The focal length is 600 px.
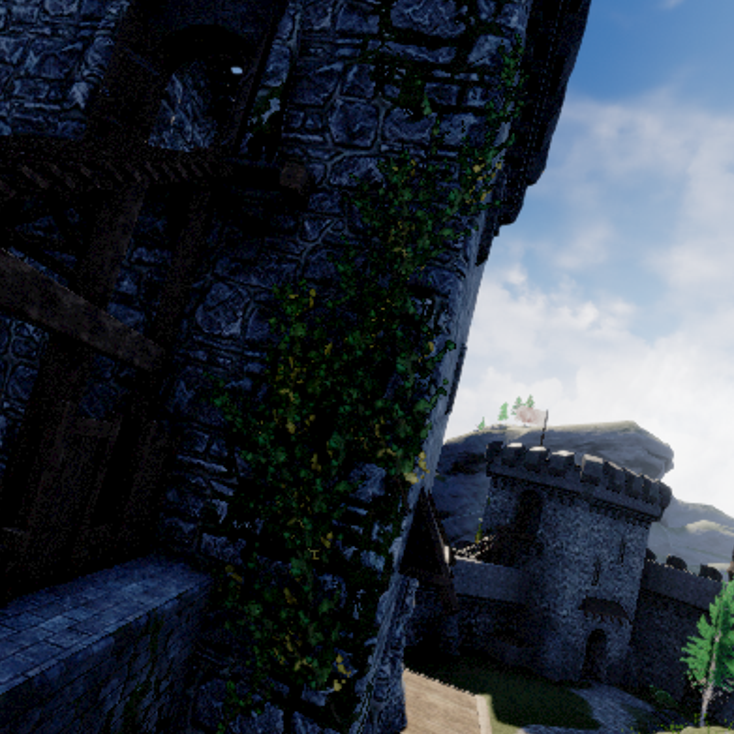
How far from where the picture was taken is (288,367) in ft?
26.2

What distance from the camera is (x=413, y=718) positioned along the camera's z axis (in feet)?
51.7

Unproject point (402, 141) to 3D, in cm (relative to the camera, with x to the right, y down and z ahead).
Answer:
(46, -316, 847)

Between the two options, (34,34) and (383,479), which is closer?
(383,479)

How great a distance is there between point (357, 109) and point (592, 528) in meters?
49.9

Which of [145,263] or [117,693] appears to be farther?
[145,263]

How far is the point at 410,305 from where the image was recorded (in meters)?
8.03

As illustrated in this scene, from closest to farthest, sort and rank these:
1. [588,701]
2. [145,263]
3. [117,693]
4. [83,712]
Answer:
[83,712] < [117,693] < [145,263] < [588,701]

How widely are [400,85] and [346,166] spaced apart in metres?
1.42

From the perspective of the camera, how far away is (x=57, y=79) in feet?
31.6

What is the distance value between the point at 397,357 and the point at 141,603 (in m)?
4.18

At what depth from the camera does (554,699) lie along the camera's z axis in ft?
139

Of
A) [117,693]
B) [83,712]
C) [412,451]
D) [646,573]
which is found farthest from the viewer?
[646,573]

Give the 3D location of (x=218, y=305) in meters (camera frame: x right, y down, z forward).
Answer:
(-2.16, -0.90, 8.44)

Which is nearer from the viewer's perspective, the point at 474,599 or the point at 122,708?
the point at 122,708

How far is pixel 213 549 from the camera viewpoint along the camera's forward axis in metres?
7.78

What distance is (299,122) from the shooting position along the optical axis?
8835 mm

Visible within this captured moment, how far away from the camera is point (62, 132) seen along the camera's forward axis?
9.17 meters

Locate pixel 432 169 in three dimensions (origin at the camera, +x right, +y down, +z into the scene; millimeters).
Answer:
(849, -2684, 8292)

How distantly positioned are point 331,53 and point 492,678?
144ft

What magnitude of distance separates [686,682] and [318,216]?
2423 inches

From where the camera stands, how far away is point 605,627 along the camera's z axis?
2101 inches

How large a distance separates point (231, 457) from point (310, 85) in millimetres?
5631
